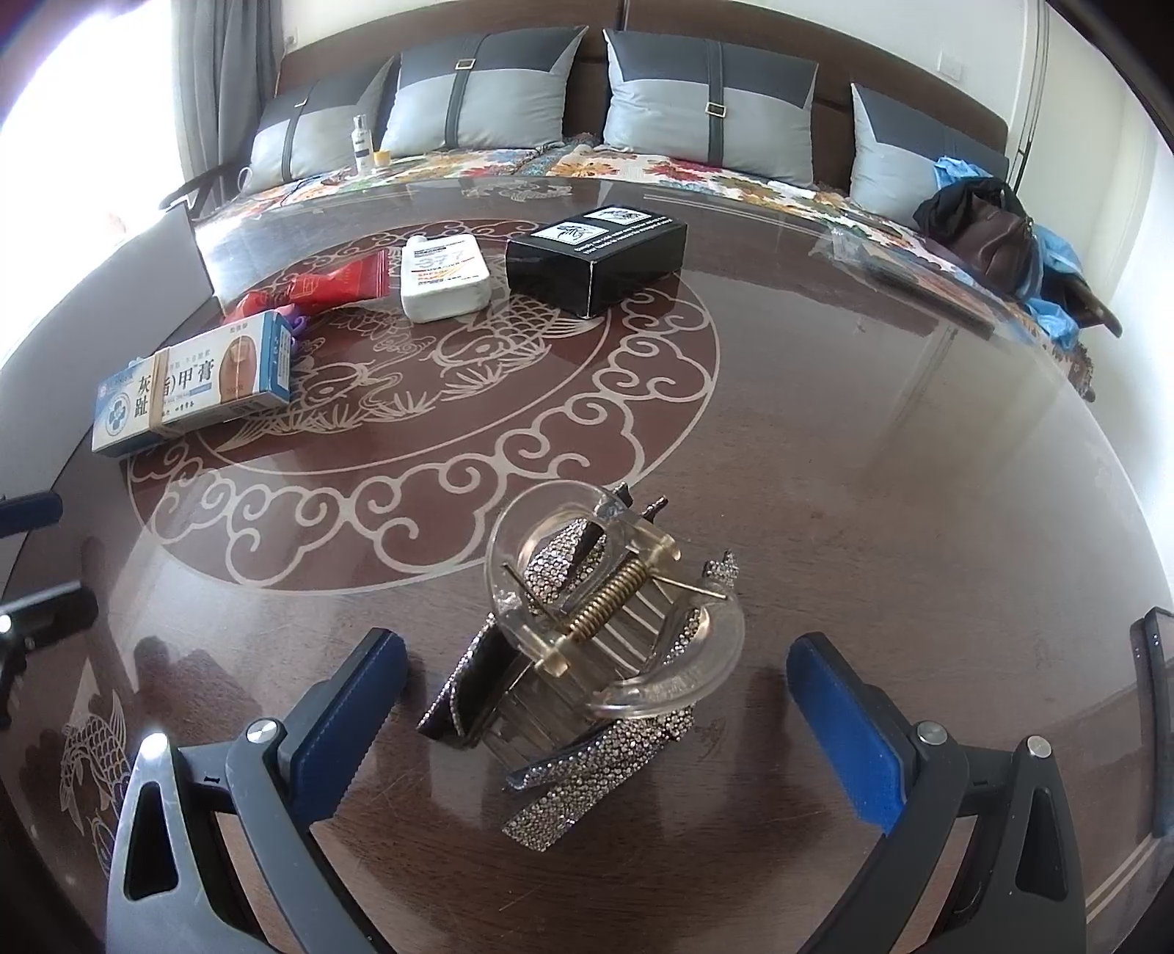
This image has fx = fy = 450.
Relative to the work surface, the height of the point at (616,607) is 3.9 cm.
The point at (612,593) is 4.0 cm above the work surface.
